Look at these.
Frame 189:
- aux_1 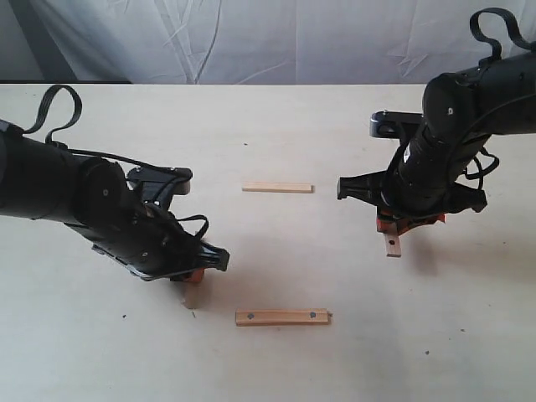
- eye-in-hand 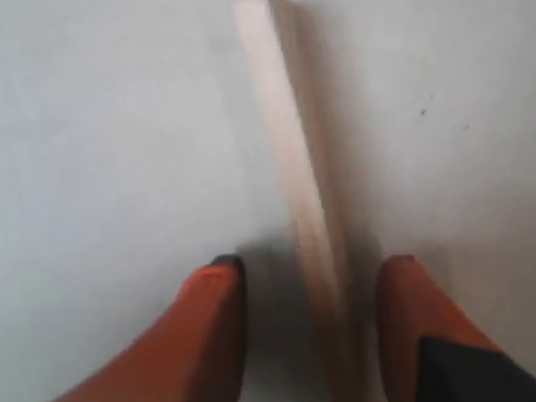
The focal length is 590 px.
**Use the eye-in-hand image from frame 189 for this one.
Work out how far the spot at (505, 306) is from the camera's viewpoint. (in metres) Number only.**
0.133

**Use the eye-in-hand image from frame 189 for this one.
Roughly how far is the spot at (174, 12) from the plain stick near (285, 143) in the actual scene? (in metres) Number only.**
0.035

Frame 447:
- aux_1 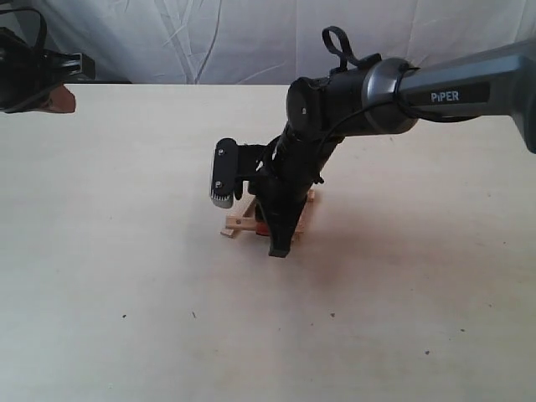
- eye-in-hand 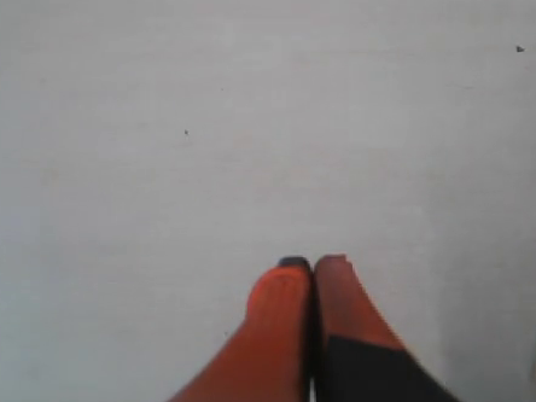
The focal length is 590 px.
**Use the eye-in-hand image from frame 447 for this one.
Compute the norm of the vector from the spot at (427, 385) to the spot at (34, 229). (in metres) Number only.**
0.271

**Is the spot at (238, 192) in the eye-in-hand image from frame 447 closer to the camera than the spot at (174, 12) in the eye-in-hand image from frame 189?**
No.

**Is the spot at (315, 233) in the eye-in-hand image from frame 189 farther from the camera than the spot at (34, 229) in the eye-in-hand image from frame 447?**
No.

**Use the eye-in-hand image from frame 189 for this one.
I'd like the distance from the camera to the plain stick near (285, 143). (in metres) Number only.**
0.114

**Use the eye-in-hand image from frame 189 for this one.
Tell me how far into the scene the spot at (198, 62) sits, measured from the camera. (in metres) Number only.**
0.119

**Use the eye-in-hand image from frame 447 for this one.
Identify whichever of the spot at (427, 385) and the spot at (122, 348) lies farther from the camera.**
spot at (122, 348)

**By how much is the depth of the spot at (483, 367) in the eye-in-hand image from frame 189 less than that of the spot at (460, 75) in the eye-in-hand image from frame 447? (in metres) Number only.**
0.286

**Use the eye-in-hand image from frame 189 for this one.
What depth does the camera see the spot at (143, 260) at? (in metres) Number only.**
0.124

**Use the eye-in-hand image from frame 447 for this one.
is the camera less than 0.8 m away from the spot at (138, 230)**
Yes.

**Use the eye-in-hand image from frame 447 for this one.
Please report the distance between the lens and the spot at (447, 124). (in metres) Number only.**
0.357

